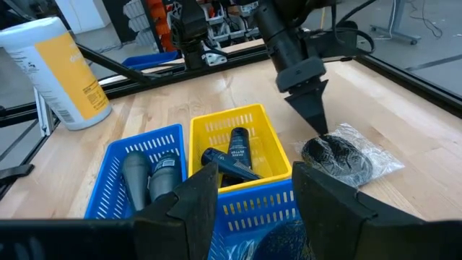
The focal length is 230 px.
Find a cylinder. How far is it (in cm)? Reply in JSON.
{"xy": [37, 42], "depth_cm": 41.1}
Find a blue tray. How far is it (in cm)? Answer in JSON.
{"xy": [254, 209], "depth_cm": 24.5}
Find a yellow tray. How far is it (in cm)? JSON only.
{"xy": [212, 126], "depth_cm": 36.5}
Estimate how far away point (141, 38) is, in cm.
253.0
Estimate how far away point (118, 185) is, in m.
0.316
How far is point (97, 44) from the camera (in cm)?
386.0
